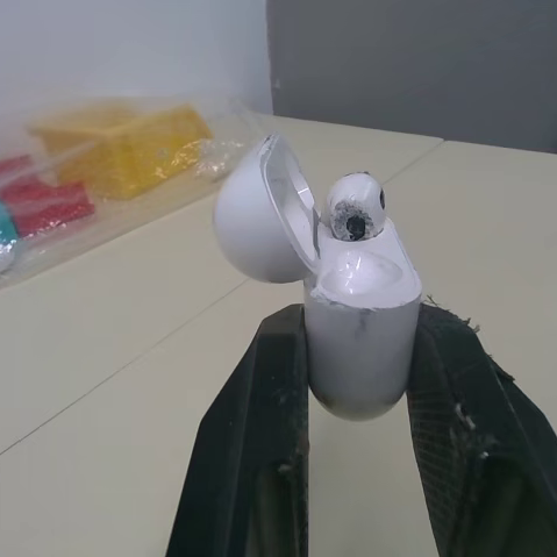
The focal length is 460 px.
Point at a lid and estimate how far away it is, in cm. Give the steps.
Position in the image: (266, 219)
Edges: (242, 160), (290, 280)
Span in pixels = √((290 − 242)² + (280 − 160)²) = 129 px
Actual span ≈ 2.2 cm
Distance from the camera = focal length × actual span ÷ span in pixels = 460 × 2.2 ÷ 129 = 7.8 cm
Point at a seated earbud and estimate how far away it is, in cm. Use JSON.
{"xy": [355, 213], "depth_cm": 7.9}
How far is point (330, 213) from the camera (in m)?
0.082
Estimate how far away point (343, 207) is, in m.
0.079
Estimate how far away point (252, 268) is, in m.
0.077
